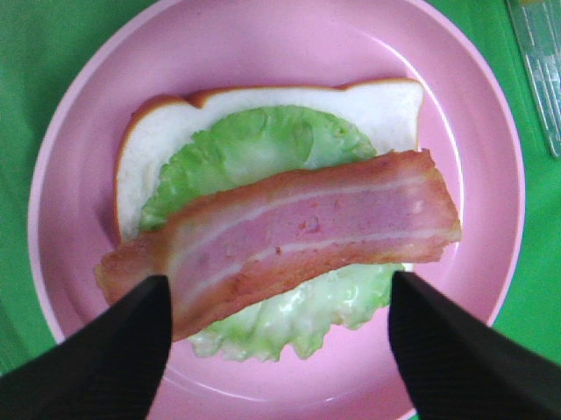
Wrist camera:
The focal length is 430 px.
real distance pixel (385, 55) to pixel (518, 406) = 16.0 centimetres
dist pixel (90, 200) to pixel (478, 256) = 18.1 centimetres
nearer the camera, pixel (90, 200) or pixel (557, 343) = pixel (90, 200)
